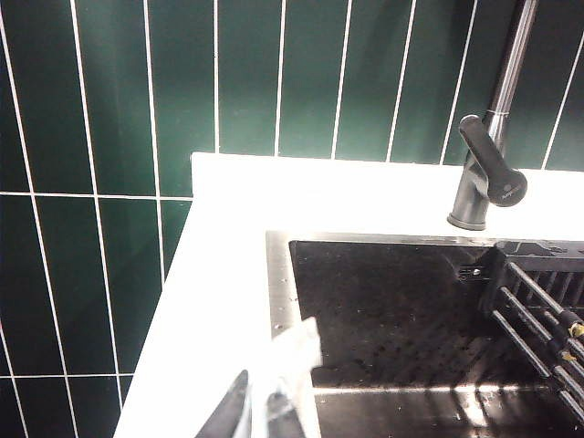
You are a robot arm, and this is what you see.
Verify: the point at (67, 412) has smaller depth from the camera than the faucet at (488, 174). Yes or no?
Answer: no
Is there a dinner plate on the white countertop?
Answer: No, there isn't.
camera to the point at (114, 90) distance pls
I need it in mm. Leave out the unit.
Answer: 493
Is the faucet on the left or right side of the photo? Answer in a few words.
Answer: On the right side.
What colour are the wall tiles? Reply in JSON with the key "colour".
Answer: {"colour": "dark green"}
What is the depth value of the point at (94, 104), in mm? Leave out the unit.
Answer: 496
